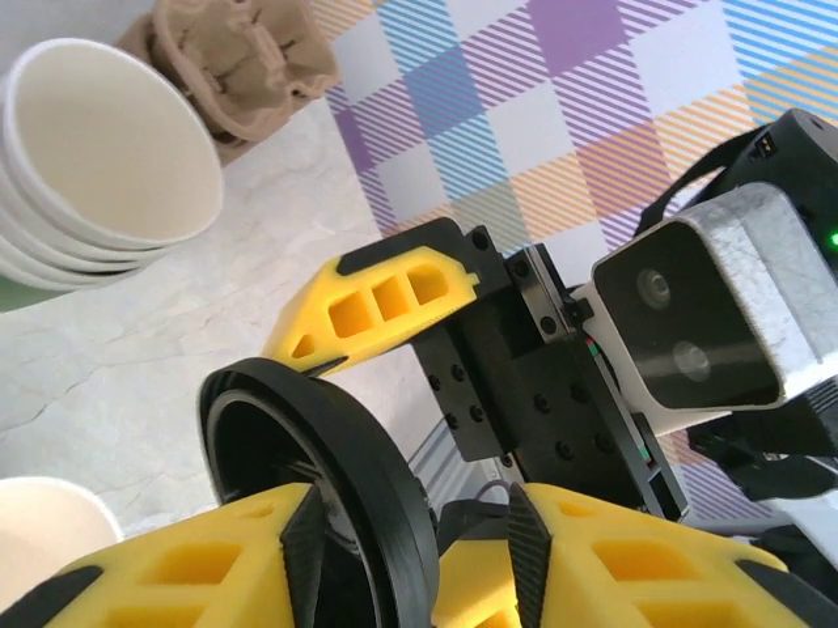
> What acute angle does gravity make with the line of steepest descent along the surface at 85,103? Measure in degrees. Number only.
52
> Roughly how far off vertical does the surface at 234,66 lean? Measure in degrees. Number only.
24
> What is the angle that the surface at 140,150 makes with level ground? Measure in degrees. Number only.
34
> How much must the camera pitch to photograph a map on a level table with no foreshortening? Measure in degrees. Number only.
59
